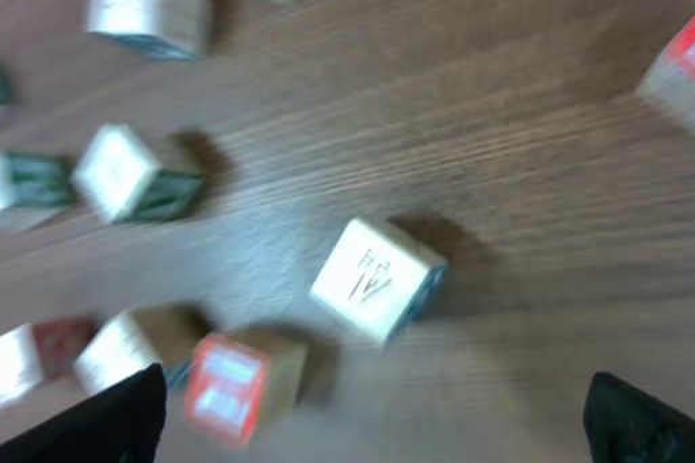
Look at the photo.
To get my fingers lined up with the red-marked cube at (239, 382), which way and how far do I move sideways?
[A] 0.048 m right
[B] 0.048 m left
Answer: [B] 0.048 m left
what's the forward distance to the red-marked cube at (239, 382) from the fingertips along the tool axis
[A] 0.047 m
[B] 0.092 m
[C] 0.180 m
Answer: [A] 0.047 m
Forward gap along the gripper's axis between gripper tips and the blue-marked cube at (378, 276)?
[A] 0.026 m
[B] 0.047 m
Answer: [B] 0.047 m
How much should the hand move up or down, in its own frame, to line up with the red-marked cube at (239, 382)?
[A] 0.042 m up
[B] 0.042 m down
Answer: [B] 0.042 m down
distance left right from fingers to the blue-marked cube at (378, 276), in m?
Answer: 0.001 m right.
